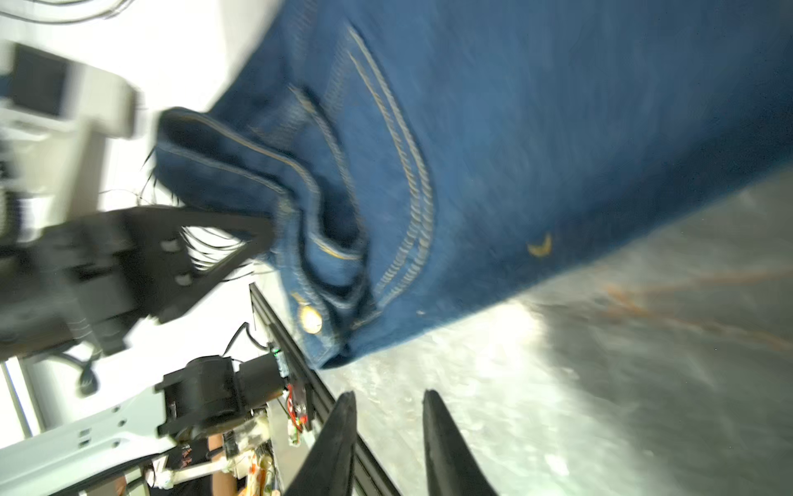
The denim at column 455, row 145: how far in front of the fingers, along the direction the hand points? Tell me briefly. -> About 48 mm, forward only.
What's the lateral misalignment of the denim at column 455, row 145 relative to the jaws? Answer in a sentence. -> My estimate is 24 mm right.
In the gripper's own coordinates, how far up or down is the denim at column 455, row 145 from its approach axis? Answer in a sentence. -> I'd say 73 mm up.
